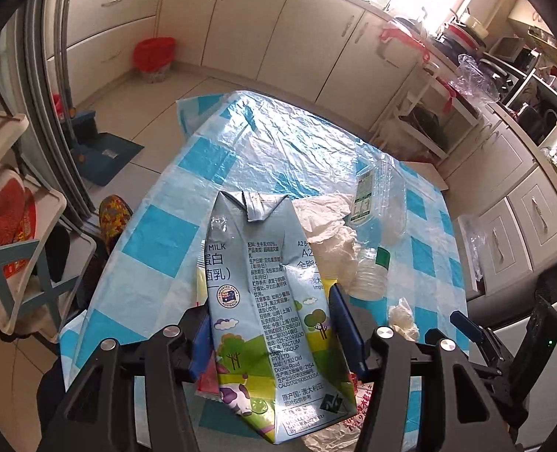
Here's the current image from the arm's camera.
> Between the light blue milk carton at (262, 304) and point (253, 409), which is further from where the shot was taken?
The light blue milk carton at (262, 304) is deeper.
> I'd like the distance from the camera to point (238, 172). Answer in centimeters. Round it.
Roughly 25 cm from the viewpoint.
> Which lies at the greater depth: point (102, 242) or point (208, 215)?
Point (102, 242) is more distant.
> Checking: how far is point (211, 317) from my camera right now (centimeters)? Round it.
9 cm, roughly.
> How far is point (426, 165) from where the picture was taken (centimeters)? Round it.
Approximately 89 cm.
> How far is point (208, 215) located from point (253, 409) (centimeters)? Round it.
Around 18 cm.
> Tell me the distance between the light blue milk carton at (262, 304) and point (211, 317). Answer in centimeters. Round it.
It's about 2 cm.
